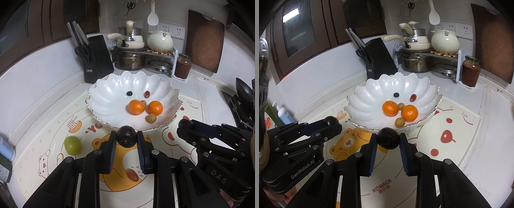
Which is the far one, the black knife block at pixel column 95, row 59 or the dark purple plum at pixel column 127, row 139?
Answer:
the black knife block
i need the depth for the green fruit at pixel column 72, row 145
Answer:
7.4 inches
Let me know whether the sauce jar at pixel column 183, row 66 is farther from the camera than 10 inches. (yes/no)
Answer:
yes
What's the depth of the red grape at pixel column 132, row 175 in this frame?
Answer:
6.9 inches
Can you estimate how far the sauce jar at pixel column 183, row 66 is from the rack at pixel column 175, row 61?
Answer:
2.5 inches
Which is more close to camera, the rack at pixel column 175, row 61 or the white scalloped bowl at pixel column 105, row 102?
Answer:
the white scalloped bowl
What's the difference between how far the surface at column 120, row 35 is and how far the surface at column 135, row 180 is from the camera?
Answer:
9.0 inches
the surface at column 172, row 115 further from lens than the surface at column 186, row 52
(yes/no)
Answer:
no
